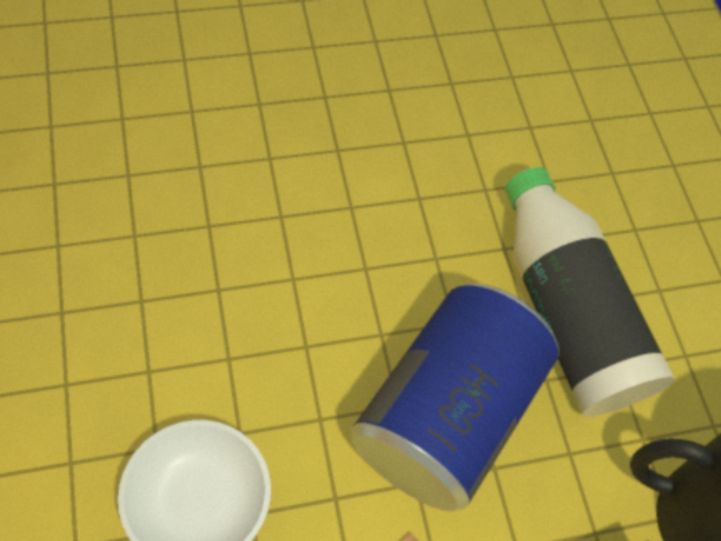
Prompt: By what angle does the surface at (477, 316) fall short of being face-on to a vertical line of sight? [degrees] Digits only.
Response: 21

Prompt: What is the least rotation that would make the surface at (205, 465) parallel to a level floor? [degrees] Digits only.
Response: 4

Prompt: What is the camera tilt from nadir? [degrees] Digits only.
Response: 29

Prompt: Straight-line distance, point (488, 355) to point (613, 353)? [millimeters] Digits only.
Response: 81

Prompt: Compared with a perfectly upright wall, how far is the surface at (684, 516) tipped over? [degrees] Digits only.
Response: 5

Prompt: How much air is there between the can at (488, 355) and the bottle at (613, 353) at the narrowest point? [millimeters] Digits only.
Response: 9

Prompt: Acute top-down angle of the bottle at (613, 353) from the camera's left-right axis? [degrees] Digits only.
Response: 72

